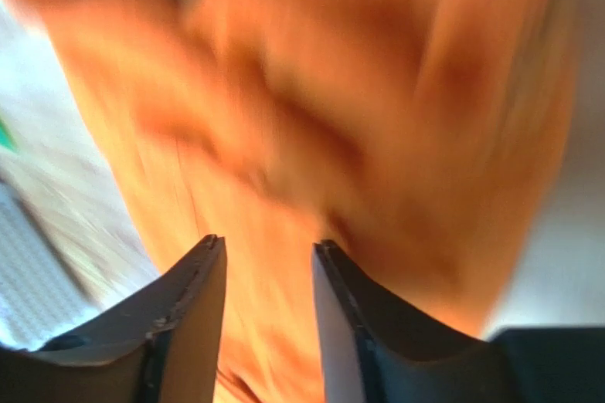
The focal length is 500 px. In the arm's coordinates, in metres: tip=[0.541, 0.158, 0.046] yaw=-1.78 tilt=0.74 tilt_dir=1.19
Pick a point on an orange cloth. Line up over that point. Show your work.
Orange cloth: at (324, 98)
Spot straight below the gripper: (283, 227)
Error right in the image ~ 0.007 m
Error up in the image ~ 0.046 m
Image right, in the arm's axes = (cos(yaw), sin(yaw)) = (cos(-1.78), sin(-1.78)) = (-0.208, -0.978)
Image up, in the arm's axes = (-sin(yaw), cos(yaw)) = (0.978, -0.208)
Move = error right * image right + error up * image up = 0.007 * (-0.208, -0.978) + 0.046 * (0.978, -0.208) = (0.044, -0.016) m
New position = tip + move = (0.541, 0.158) + (0.044, -0.016) = (0.585, 0.142) m
Distance to move = sqrt(0.044**2 + (-0.016)**2) = 0.047 m
Lined up to begin with (within 0.02 m)? 0.047 >= 0.02, so no
